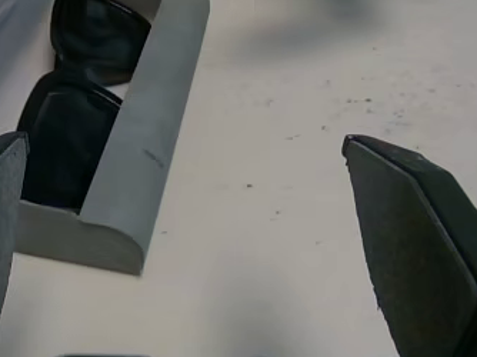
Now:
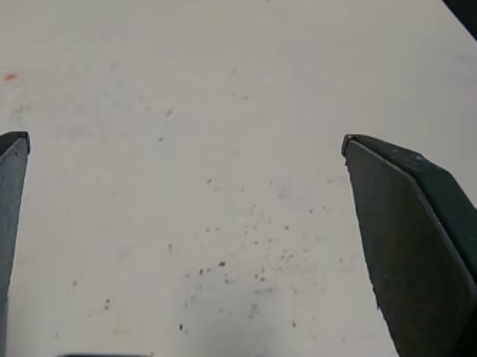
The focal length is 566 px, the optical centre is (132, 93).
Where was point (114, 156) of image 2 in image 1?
[295, 21]
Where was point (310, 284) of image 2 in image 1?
[440, 132]
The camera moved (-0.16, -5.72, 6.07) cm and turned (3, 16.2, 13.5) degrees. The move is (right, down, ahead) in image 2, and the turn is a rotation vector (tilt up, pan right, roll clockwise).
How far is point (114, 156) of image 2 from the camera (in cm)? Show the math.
Same point in image 1: (295, 21)
Lens distortion: small
Corrected for the turn = (295, 21) rotated by (-3, -16.2, -13.5) degrees = (115, 37)
Disparity in y = 37 - 156 = -119 px
Pixels from centre = 37 - 93 = -56 px
Depth = (focal length · move down - pixels from centre · move ahead) / disparity = (566 · (-5.72) - (-56) · 6.07) / (-119) = (-3237.52 - (-339.92)) / (-119) = -2897.6 / (-119) = 24.3 cm
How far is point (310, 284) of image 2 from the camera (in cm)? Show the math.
Same point in image 1: (440, 132)
Lens distortion: small
Corrected for the turn = (440, 132) rotated by (-3, -16.2, -13.5) degrees = (261, 108)
Disparity in y = 108 - 284 = -176 px
Pixels from centre = 108 - 93 = 15 px
Depth = (focal length · move down - pixels from centre · move ahead) / disparity = (566 · (-5.72) - 15 · 6.07) / (-176) = (-3237.52 - 91.05) / (-176) = -3328.57 / (-176) = 18.9 cm
